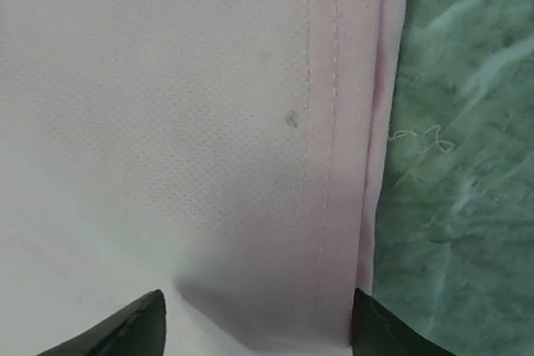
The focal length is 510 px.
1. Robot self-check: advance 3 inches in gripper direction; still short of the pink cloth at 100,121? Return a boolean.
false
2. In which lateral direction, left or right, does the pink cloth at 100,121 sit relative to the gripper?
Confirmed: left.
